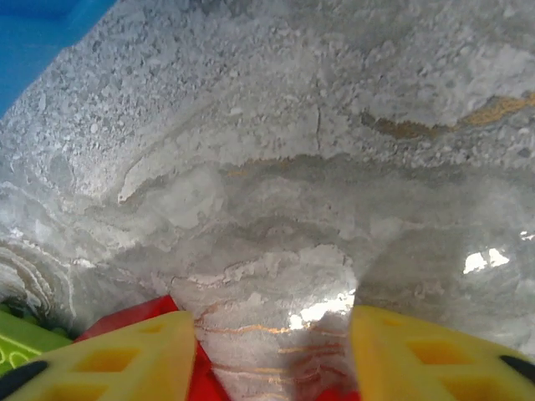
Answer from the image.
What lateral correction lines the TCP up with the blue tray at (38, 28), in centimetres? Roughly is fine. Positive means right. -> -5
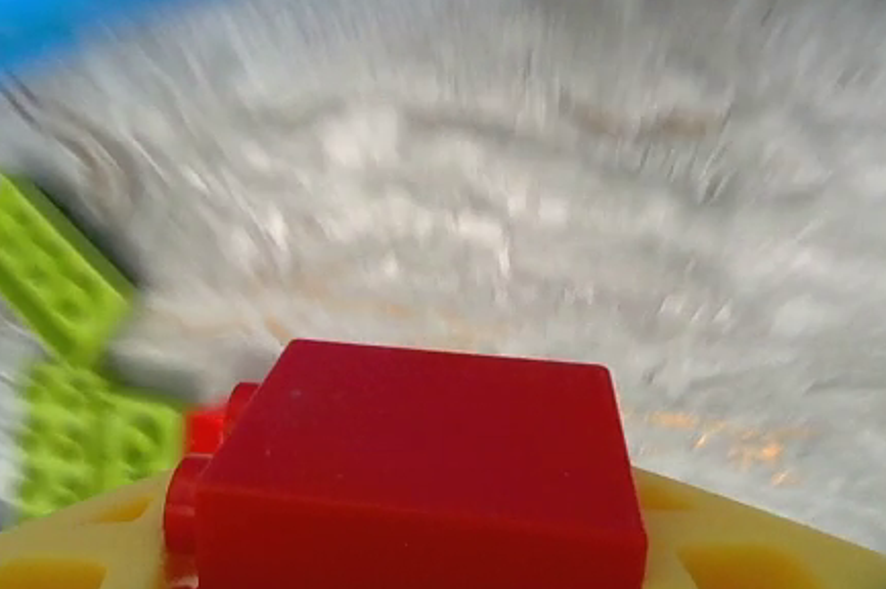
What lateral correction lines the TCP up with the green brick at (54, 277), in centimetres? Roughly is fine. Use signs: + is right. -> -10
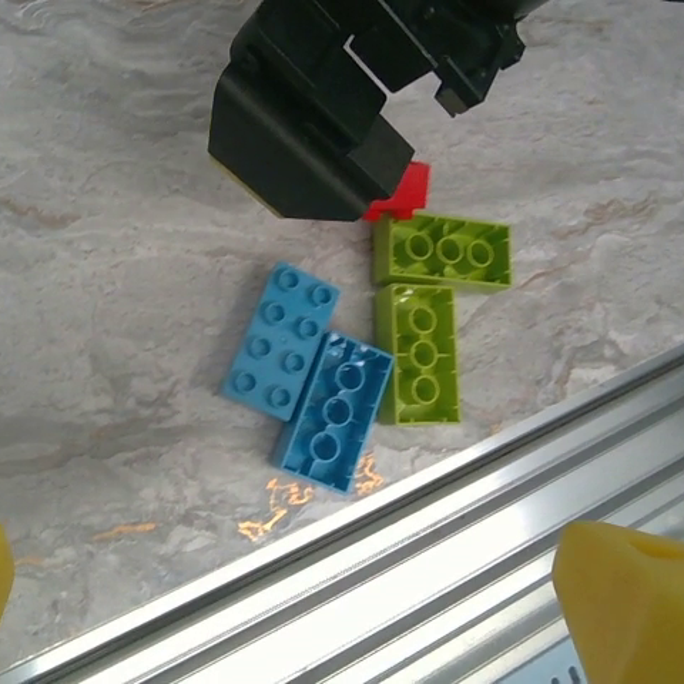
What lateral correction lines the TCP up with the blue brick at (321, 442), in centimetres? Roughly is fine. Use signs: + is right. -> 2
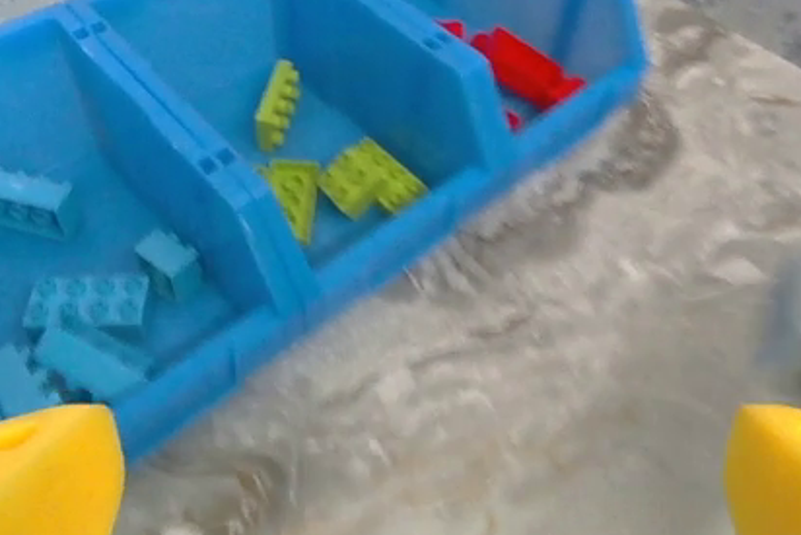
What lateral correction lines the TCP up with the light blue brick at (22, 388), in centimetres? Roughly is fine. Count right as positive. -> -19
